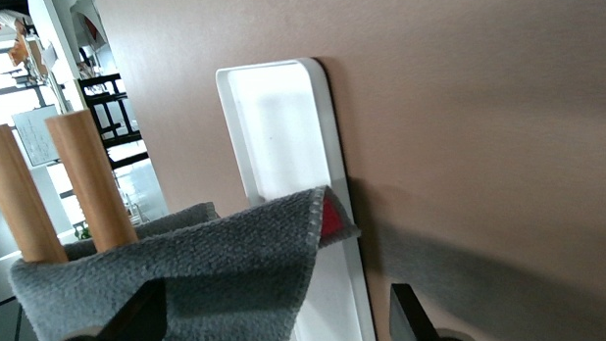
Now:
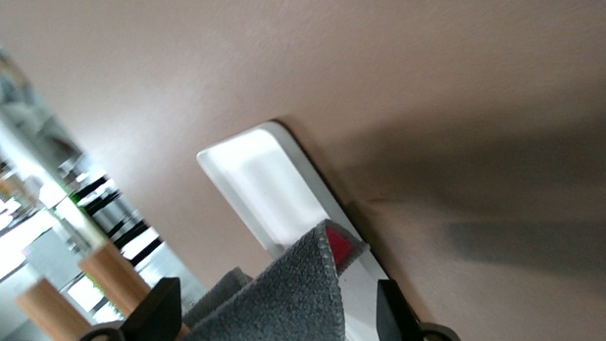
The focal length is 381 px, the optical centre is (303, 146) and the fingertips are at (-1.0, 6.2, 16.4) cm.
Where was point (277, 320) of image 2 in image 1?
[235, 268]
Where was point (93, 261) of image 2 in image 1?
[62, 122]
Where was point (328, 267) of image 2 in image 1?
[311, 235]
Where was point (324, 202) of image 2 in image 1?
[331, 167]
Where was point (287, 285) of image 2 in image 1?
[260, 236]
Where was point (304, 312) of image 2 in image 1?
[267, 271]
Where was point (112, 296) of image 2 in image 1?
[68, 167]
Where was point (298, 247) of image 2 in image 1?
[287, 201]
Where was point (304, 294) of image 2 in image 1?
[275, 253]
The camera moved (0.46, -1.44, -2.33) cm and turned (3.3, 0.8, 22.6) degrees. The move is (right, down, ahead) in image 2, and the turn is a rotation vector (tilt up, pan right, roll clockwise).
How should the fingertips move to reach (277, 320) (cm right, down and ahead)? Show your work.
Same point in image 1: (235, 268)
Lens distortion: small
Corrected for the turn = (235, 268) rotated by (-3.3, -0.8, -22.6) degrees = (286, 311)
Parallax in x = 286 - 277 = 9 px, too small to triangulate
Estimated depth ≈ 15.8 cm
Right of the camera = (x - centre x) × depth / focal length = (277 - 303) × 15.8 / 381 = -1.1 cm
Down from the camera = (y - centre y) × depth / focal length = (320 - 146) × 15.8 / 381 = 7.2 cm
Offset = (right, down, depth) - fingertips = (-1.1, 7.2, 15.8) - (-1.0, 6.2, 16.4) = (-0.1, 1.0, -0.6) cm
Between the fingers? maybe
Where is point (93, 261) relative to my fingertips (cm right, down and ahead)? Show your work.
Same point in image 1: (62, 122)
Lens distortion: small
Corrected for the turn = (62, 122) rotated by (-3.3, -0.8, -22.6) degrees = (67, 240)
Parallax in x = 67 - 93 = -26 px
Pixels from centre = 67 - 303 = -236 px
Depth = (focal length × move right - pixels from centre × move ahead) / parallax = (381 × 0.46 - (-236) × (-2.33)) / (-26) = (175.26 - 549.88) / (-26) = -374.62 / (-26) = 14.4 cm
Right of the camera = (x - centre x) × depth / focal length = (93 - 303) × 14.4 / 381 = -7.9 cm
Down from the camera = (y - centre y) × depth / focal length = (261 - 146) × 14.4 / 381 = 4.3 cm
Offset = (right, down, depth) - fingertips = (-7.9, 4.3, 14.4) - (-1.0, 6.2, 16.4) = (-6.9, -1.9, -2.0) cm
Between the fingers? no
